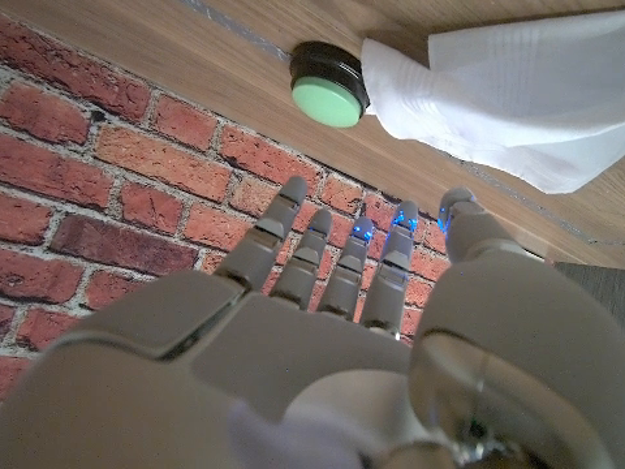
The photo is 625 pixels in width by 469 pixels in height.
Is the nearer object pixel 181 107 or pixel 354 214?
pixel 181 107

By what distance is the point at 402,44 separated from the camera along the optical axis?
8.87 inches

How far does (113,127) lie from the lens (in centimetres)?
49.3

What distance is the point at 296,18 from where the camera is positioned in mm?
246

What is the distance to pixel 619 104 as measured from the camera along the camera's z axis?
0.186m

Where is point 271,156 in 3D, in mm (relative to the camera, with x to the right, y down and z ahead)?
(-70, -132, 561)

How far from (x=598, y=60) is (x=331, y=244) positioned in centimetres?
47.8

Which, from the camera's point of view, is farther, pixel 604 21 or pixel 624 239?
pixel 624 239

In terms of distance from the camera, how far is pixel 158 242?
1.680ft

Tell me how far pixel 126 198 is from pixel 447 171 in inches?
19.43

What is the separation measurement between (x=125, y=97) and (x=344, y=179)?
1.228 ft

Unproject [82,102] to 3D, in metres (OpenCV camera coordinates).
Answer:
(-0.323, -0.175, 0.480)

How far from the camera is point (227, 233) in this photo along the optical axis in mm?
542

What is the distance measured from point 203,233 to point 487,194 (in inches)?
19.02

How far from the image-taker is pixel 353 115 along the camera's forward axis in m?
0.292

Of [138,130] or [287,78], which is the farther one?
[138,130]

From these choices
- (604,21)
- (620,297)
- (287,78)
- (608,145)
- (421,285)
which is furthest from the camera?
(620,297)

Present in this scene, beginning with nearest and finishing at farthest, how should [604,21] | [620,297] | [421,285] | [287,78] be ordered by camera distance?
[604,21], [287,78], [421,285], [620,297]

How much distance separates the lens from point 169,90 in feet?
1.666

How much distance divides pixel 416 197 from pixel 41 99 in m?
0.608

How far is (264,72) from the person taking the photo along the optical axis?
0.344 meters

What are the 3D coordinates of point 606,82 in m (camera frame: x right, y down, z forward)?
(0.206, -0.099, 0.176)

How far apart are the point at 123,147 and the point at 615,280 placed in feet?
6.941
